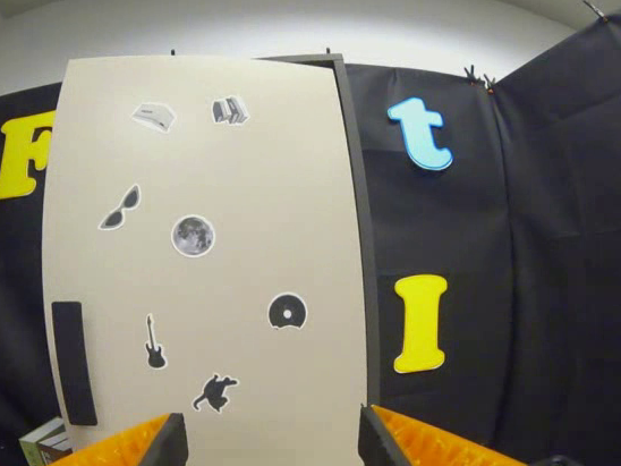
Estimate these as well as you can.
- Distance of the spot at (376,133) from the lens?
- 104.0 centimeters
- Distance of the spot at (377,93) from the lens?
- 107.3 centimeters
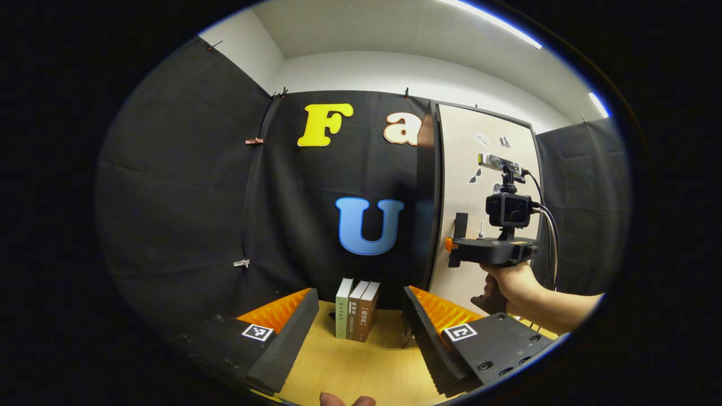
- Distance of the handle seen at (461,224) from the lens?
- 38.1 centimeters
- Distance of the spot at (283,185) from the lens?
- 83.1 centimeters
